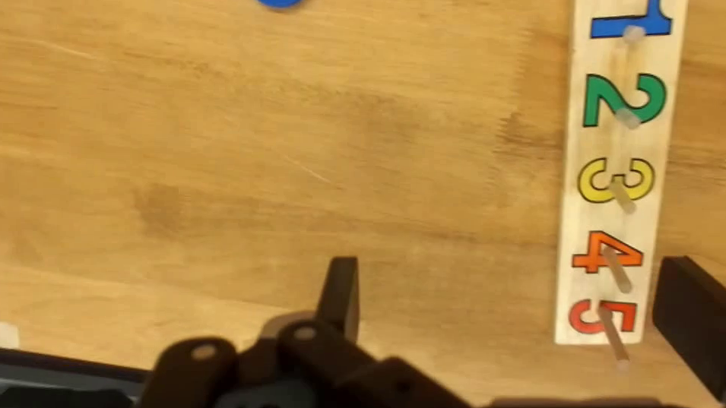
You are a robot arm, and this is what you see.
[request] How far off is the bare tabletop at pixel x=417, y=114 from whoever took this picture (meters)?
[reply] ~0.313 meters
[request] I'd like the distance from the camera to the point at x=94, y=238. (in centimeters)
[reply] ~38.0 centimeters
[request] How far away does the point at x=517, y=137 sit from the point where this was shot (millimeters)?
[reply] ~308 millimeters
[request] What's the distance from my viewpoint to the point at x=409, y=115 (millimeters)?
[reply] ~314 millimeters
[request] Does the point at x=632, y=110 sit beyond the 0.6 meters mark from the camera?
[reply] Nope
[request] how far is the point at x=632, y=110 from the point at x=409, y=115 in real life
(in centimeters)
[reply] ~12.0 centimeters
